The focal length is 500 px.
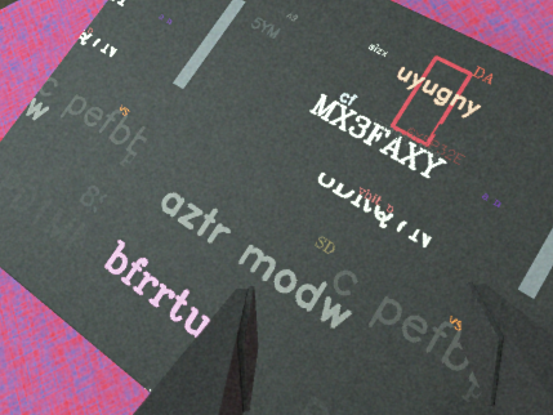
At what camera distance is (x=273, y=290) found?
159 mm

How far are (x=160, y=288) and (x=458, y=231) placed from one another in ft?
0.32

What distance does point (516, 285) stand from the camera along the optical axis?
0.467 ft

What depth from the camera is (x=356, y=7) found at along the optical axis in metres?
0.17

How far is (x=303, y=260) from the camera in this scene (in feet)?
0.52

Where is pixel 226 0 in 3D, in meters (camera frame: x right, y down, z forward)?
(-0.019, -0.078, 0.185)

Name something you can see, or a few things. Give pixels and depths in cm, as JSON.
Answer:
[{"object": "box", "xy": [308, 200], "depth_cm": 16.2}]

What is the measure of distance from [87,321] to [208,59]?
0.10 m

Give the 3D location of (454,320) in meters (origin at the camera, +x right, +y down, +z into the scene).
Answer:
(0.052, 0.033, 0.145)

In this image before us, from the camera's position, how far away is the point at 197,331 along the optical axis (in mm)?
163

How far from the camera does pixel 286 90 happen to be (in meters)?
0.17

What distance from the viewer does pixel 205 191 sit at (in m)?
0.17

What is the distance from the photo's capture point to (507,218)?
0.15m
